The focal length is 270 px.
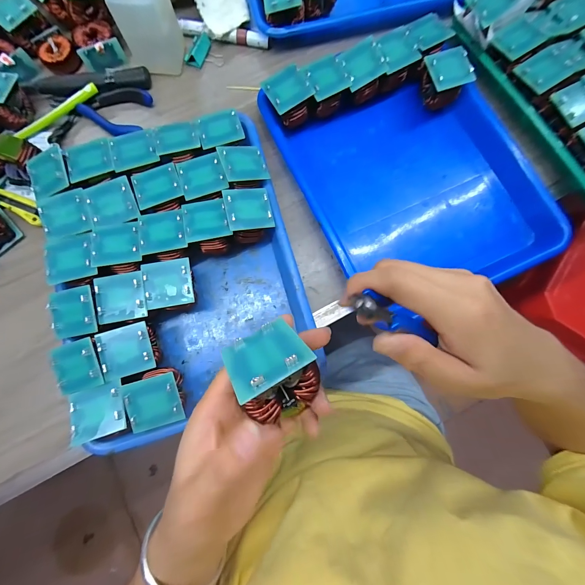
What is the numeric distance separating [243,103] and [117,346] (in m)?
0.331

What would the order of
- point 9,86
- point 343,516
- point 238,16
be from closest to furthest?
point 343,516
point 9,86
point 238,16

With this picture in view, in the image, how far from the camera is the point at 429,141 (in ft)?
1.158

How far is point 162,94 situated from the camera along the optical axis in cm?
36.7

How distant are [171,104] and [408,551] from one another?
512 millimetres

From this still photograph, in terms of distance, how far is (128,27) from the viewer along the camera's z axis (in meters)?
0.315

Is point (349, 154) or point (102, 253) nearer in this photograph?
point (102, 253)

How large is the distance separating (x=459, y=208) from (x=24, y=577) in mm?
1772

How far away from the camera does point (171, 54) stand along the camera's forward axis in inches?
13.55

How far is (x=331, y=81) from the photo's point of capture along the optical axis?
1.020 ft

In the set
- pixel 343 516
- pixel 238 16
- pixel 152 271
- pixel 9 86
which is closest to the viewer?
pixel 343 516

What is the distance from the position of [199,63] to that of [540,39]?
424 mm

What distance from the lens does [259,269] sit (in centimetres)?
31.7

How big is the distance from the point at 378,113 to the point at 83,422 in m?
0.475

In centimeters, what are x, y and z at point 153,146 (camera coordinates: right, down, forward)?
(-14.7, -15.4, 28.9)

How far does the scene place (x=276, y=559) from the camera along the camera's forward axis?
180 mm

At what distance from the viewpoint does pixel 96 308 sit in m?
0.259

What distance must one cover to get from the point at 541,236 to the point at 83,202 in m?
0.505

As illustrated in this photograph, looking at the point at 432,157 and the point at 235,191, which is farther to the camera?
the point at 432,157

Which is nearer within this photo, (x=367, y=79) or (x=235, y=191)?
(x=235, y=191)

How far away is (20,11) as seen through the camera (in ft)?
1.068

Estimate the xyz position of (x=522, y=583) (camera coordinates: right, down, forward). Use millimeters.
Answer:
(125, 158, 148)

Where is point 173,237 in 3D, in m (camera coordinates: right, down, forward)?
(-0.119, -0.055, 0.273)
